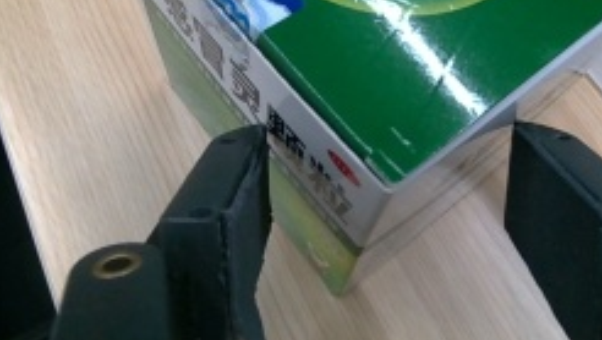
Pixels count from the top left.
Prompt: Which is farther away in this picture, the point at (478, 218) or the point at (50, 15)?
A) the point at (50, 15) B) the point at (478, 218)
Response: A

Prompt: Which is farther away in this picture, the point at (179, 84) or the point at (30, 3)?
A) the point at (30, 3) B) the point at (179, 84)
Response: A

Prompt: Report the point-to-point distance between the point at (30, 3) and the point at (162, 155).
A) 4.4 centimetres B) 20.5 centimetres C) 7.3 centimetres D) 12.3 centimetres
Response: C

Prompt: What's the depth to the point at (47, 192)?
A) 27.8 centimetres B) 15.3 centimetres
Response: B

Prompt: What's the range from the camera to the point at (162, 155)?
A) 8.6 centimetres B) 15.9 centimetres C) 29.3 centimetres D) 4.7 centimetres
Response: B

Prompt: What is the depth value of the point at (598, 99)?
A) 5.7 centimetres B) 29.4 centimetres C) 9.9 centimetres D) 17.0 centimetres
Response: D

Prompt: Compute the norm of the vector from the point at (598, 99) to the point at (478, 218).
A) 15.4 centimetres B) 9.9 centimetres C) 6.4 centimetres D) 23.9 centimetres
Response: C

